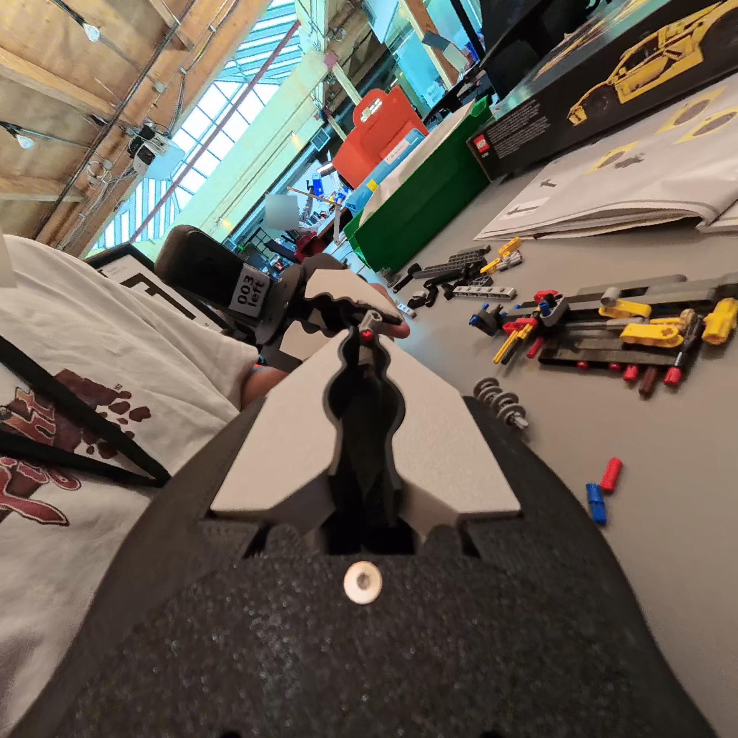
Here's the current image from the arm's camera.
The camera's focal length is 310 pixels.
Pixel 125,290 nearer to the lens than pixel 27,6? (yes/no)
yes
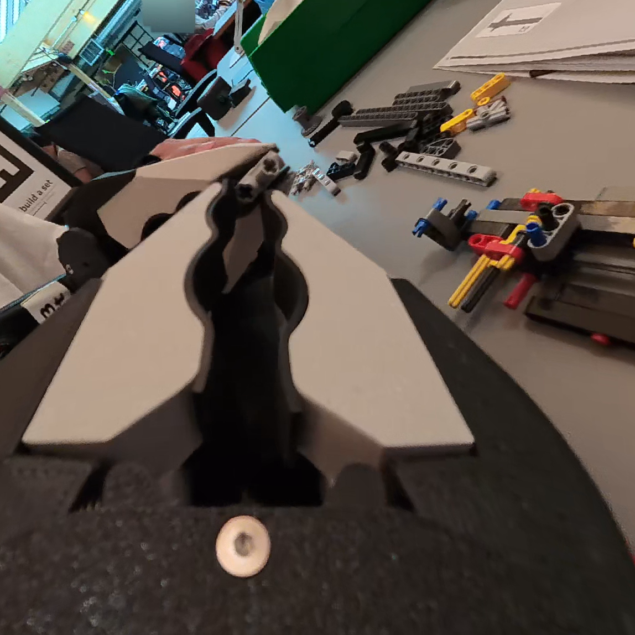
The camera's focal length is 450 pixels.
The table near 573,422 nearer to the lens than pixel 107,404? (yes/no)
no
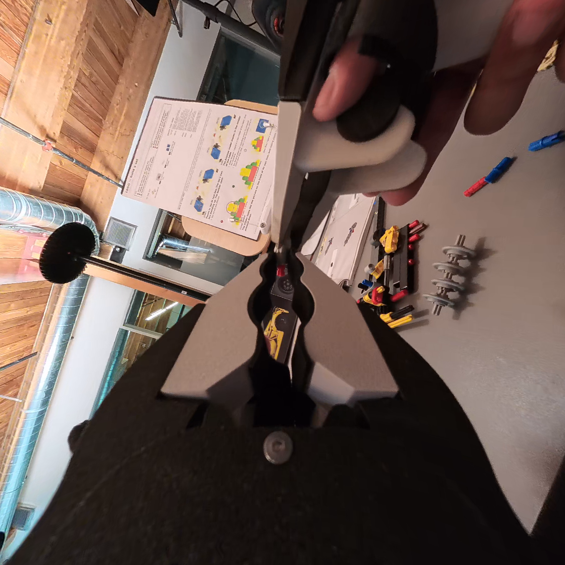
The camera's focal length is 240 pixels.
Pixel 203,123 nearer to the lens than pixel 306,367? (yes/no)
no
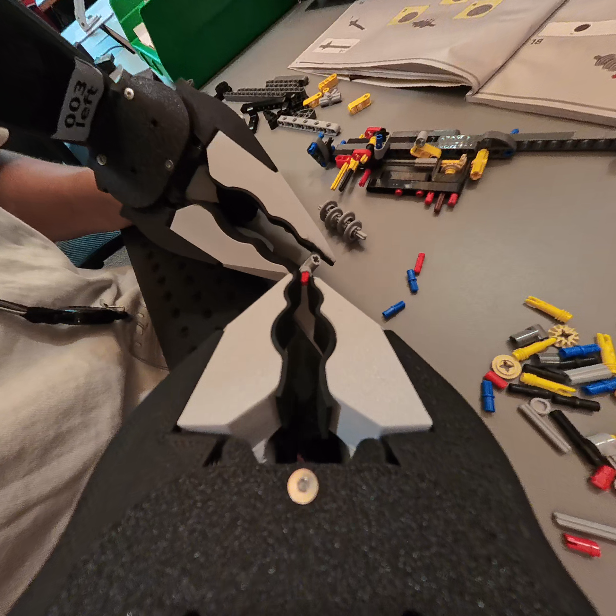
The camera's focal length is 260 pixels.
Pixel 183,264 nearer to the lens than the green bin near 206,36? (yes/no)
yes
